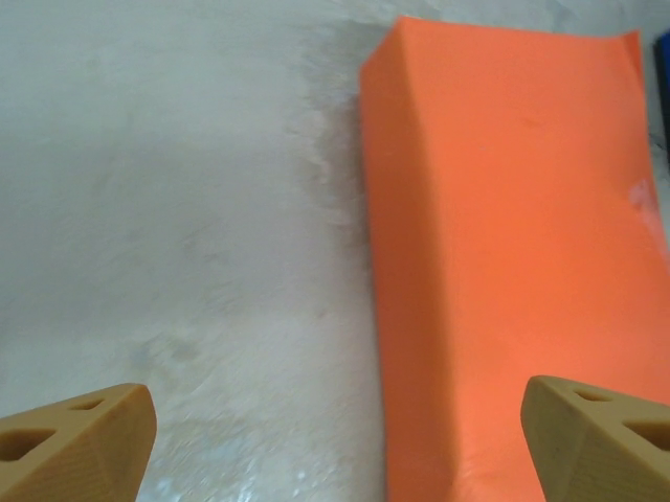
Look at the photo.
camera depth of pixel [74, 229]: 20.2 centimeters
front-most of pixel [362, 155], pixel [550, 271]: pixel [550, 271]
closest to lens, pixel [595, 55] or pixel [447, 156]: pixel [447, 156]
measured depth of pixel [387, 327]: 21.9 centimeters
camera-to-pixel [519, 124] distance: 20.7 centimeters
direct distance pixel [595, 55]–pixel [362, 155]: 14.6 centimeters
